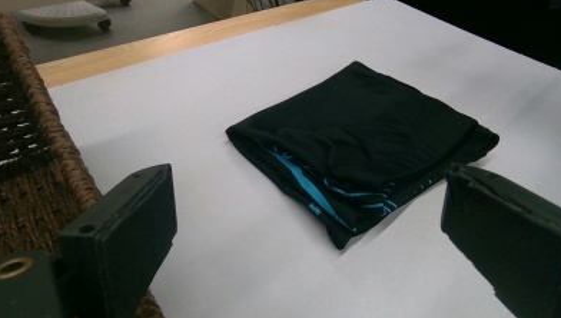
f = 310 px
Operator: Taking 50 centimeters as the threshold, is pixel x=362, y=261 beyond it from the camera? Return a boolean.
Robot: false
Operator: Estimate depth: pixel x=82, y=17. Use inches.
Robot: 60.1
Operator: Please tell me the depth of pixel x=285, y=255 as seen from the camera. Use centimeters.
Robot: 22.8
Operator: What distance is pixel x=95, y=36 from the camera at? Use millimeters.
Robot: 1590
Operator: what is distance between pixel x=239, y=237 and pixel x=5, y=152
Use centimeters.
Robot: 19.5
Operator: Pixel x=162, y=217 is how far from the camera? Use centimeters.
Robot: 8.6
